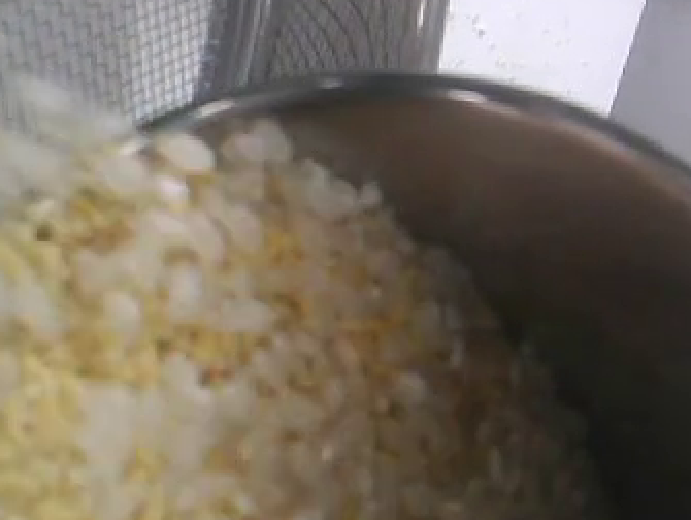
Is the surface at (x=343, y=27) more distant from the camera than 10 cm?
Yes.

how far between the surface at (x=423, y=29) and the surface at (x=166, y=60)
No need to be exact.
About 6 cm.

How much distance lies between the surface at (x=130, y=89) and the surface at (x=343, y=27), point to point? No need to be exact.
About 5 cm.

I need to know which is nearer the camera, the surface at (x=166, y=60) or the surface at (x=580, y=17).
The surface at (x=166, y=60).

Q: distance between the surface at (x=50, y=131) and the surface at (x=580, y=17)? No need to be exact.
About 36 cm.

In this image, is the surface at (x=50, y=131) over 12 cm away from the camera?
Yes.

